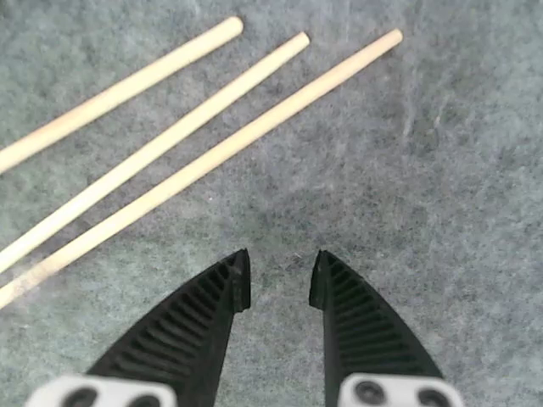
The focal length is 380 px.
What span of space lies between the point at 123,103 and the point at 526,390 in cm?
19.2

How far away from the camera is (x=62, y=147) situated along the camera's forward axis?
0.424ft

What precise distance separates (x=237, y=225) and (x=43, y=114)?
7.4 cm

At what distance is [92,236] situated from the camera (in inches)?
5.22

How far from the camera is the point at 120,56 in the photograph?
4.94 inches

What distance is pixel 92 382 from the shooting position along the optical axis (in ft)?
0.24

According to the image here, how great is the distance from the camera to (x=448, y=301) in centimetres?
14.8

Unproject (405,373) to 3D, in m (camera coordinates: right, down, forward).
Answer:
(0.029, 0.036, 0.081)

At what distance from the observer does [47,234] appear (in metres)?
0.13

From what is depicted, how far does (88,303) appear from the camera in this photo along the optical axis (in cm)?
13.8

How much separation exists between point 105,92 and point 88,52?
0.01 meters

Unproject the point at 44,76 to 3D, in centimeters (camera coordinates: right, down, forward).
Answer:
(-7.2, -4.0, 12.5)

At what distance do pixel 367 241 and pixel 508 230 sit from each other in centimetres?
5.4

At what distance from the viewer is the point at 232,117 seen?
0.13 meters

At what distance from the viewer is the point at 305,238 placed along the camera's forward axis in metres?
0.14

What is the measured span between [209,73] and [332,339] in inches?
3.57

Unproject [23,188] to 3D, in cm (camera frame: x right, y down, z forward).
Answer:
(-8.2, -0.4, 13.1)
